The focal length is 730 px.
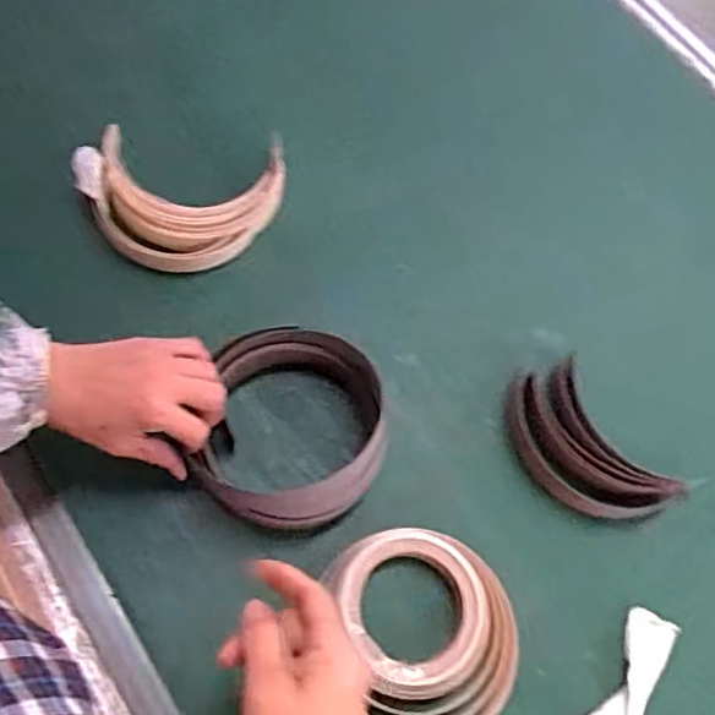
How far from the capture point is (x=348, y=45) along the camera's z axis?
0.941 metres

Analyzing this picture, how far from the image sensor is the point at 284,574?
414 mm

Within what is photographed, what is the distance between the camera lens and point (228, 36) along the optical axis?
90.4cm

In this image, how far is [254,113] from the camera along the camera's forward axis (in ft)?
3.299

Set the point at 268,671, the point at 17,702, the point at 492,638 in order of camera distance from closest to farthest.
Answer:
the point at 17,702
the point at 268,671
the point at 492,638

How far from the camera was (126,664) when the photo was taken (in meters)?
0.492

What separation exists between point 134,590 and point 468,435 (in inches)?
11.17

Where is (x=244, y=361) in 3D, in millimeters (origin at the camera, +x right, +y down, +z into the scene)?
(-89, 3, 572)

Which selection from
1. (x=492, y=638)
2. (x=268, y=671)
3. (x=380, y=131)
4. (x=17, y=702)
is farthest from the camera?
(x=380, y=131)

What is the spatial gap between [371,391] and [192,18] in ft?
1.875

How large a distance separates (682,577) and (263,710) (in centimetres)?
36.5

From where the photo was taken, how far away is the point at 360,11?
909 mm

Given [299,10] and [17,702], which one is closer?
[17,702]

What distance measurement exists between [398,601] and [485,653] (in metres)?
0.072

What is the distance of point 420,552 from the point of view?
52.8 centimetres

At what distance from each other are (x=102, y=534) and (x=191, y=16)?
0.645 m

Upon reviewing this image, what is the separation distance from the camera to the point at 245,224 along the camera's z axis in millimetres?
621

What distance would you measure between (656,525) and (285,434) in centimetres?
30.6

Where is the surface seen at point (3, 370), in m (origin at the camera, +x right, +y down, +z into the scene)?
(-0.206, 0.007, 0.422)

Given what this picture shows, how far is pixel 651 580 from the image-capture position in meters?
0.558

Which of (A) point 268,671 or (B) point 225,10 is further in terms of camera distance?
(B) point 225,10

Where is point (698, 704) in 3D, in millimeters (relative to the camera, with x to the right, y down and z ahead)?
(249, 254, 531)

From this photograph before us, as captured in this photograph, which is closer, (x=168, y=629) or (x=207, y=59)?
(x=168, y=629)
